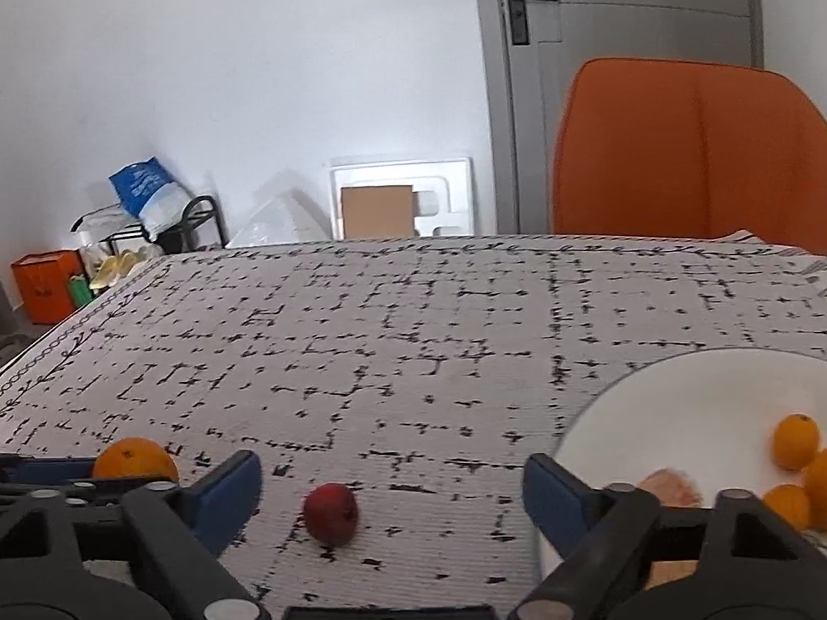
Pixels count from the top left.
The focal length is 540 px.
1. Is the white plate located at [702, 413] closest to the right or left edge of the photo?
Right
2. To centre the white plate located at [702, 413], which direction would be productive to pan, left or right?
Right
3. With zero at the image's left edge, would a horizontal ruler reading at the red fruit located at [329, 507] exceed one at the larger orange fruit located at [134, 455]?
Yes
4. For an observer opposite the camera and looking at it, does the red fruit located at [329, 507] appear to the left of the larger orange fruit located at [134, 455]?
Yes
